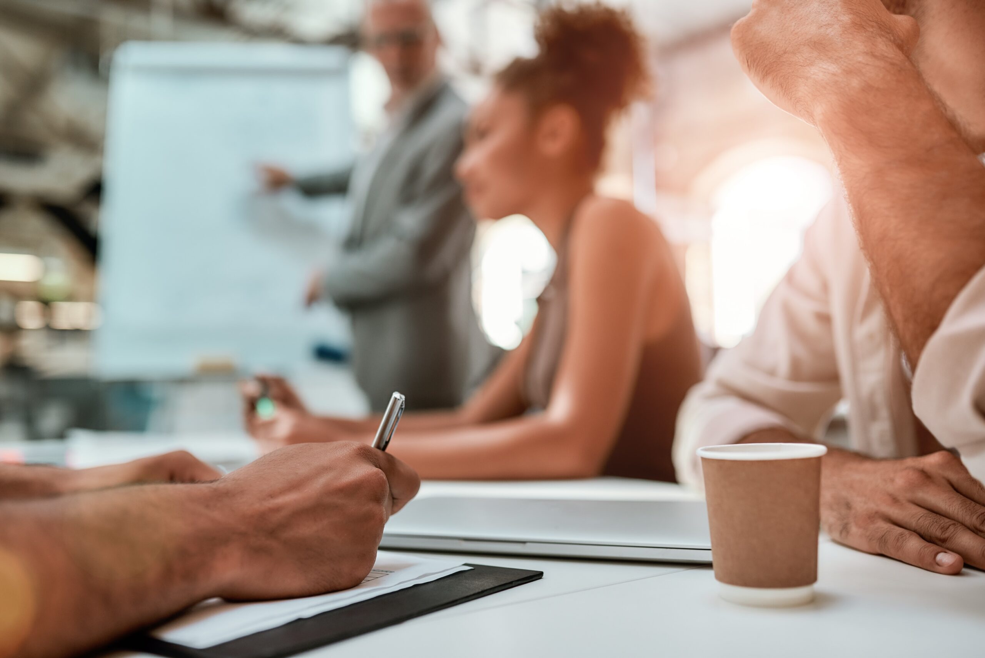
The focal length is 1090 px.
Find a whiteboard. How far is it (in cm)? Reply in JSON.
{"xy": [216, 208], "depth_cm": 273.0}
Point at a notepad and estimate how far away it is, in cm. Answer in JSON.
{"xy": [289, 610], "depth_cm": 67.7}
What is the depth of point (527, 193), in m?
1.825
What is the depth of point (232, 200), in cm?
273.7
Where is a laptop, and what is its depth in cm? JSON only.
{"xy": [555, 528], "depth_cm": 86.0}
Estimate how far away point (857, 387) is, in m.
1.132
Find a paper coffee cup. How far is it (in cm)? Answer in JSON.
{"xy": [764, 520], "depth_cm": 66.8}
